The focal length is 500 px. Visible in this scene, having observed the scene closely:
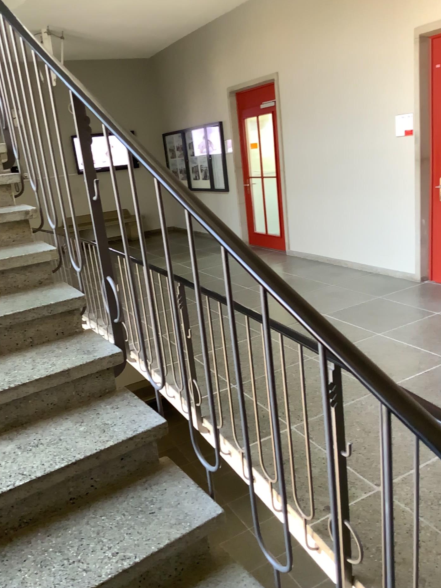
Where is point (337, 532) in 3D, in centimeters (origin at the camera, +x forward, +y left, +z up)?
(181, -42, -86)

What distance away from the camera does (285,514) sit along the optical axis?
221 centimetres

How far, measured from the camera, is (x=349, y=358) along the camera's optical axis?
3.07 feet

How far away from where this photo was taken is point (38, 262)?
2191 millimetres

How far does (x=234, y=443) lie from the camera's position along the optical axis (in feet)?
8.99

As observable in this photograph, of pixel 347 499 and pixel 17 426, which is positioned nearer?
pixel 17 426

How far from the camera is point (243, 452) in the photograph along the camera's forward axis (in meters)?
2.61

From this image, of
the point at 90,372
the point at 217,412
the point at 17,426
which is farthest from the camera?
the point at 217,412

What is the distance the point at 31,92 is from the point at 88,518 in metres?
1.65

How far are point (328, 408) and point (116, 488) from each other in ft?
2.54

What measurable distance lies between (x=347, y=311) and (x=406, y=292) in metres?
0.73

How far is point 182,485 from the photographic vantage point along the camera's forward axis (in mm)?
1546

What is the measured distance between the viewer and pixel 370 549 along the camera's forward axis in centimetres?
175

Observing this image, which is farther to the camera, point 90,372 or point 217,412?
point 217,412

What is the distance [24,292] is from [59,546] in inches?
44.0

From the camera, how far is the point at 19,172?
2632mm

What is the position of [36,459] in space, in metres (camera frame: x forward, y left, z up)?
(1.47, 0.54, -0.49)

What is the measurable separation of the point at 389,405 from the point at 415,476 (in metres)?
0.77

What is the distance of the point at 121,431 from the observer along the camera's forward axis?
159 cm

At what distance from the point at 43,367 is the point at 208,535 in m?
0.78

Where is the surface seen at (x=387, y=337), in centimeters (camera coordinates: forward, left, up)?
(397, -133, -35)

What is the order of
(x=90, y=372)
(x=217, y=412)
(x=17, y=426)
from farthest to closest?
(x=217, y=412), (x=90, y=372), (x=17, y=426)
